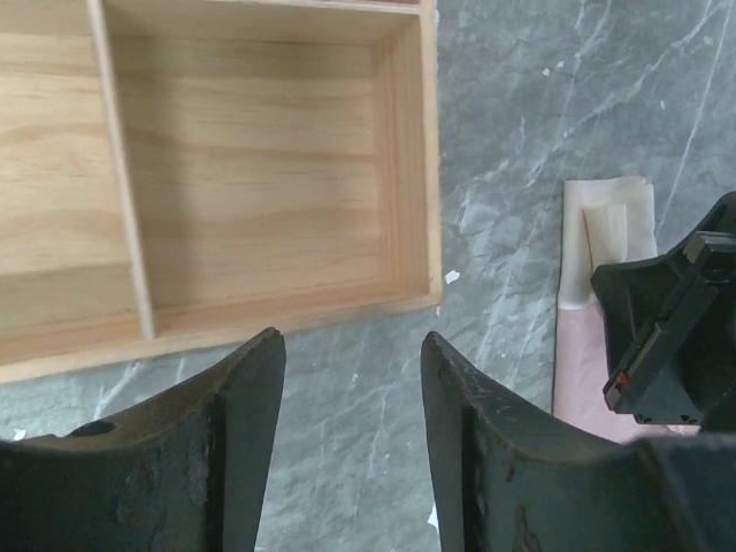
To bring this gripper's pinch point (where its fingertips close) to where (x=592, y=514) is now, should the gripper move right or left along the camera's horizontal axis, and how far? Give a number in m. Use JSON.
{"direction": "right", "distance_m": 0.025}

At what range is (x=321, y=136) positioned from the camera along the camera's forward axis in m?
0.22

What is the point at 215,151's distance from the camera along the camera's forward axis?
20.5 cm

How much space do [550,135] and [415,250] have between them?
124mm

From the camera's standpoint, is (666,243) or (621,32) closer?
(621,32)

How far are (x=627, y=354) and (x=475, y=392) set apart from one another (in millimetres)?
141

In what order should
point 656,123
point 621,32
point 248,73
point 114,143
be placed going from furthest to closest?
point 656,123 > point 621,32 > point 248,73 > point 114,143

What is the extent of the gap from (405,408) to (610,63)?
22.7 cm

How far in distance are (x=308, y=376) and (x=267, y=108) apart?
0.408ft

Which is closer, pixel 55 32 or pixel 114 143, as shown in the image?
pixel 114 143

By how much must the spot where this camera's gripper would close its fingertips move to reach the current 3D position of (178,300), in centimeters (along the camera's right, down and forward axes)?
(-7.4, -0.8, 5.9)

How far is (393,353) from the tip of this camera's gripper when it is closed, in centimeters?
11.2

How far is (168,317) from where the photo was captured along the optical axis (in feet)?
0.63

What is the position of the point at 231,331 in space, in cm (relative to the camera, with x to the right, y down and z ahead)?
(-4.8, 2.0, 17.3)

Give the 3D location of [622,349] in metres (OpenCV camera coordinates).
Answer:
(0.125, 0.036, 0.241)

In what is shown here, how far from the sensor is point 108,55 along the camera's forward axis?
147 millimetres

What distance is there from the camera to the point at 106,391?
0.21 m

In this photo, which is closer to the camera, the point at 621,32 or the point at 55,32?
the point at 55,32

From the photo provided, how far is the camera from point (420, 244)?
0.20m

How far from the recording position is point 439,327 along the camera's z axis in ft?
0.87

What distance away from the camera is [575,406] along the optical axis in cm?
31.4

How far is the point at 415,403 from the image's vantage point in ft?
0.88

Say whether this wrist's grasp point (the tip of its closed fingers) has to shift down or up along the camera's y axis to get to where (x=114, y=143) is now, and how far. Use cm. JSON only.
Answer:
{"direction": "up", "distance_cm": 5.9}

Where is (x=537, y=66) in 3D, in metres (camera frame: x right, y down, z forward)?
(0.091, -0.112, 0.264)

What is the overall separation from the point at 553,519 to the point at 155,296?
0.615ft

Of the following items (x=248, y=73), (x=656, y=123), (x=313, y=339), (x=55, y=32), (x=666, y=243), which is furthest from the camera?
(x=666, y=243)

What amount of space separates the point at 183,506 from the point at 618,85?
313mm
